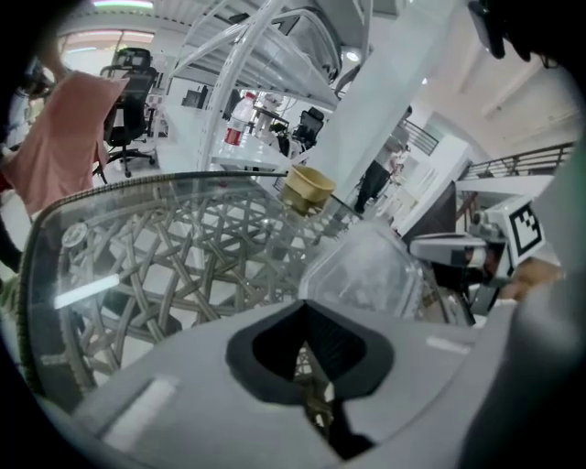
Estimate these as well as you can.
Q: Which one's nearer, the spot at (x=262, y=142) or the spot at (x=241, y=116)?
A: The spot at (x=241, y=116)
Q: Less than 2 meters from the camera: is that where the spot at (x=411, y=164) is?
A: No
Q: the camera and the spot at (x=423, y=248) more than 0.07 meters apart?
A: Yes
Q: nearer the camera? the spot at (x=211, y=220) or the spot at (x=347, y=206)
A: The spot at (x=211, y=220)
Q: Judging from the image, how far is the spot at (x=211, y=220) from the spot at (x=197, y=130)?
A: 0.324 meters
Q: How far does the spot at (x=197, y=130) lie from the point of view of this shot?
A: 0.264 meters
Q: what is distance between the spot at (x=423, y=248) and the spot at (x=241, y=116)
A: 0.572 meters
